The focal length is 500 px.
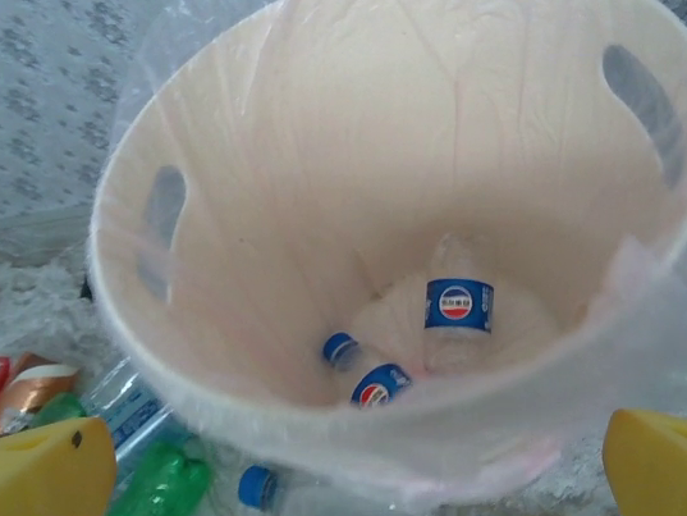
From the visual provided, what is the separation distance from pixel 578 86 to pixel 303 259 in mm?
238

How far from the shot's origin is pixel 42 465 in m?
0.075

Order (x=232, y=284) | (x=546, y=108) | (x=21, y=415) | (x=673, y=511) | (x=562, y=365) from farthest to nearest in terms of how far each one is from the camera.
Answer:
1. (x=21, y=415)
2. (x=232, y=284)
3. (x=546, y=108)
4. (x=562, y=365)
5. (x=673, y=511)

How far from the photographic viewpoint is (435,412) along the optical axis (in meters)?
0.135

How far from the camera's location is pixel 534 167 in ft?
1.125

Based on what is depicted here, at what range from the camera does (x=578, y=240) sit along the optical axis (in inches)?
13.41

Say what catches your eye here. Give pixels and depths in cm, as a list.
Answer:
- bin (262, 132): 33.2 cm

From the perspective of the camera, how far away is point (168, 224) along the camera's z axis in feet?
0.903

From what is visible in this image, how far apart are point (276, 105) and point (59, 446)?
0.283 m

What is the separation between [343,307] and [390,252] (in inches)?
2.78

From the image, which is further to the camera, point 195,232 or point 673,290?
point 195,232

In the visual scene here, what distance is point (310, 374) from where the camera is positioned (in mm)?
441

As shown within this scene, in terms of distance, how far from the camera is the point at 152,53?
273mm

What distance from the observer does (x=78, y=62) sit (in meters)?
0.561

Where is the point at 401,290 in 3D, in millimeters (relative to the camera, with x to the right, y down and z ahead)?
(57, 32, 496)

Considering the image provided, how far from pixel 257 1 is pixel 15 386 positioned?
444 millimetres

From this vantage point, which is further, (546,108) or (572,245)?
(572,245)

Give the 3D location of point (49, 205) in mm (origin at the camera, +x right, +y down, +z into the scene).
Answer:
(-454, -81, 773)
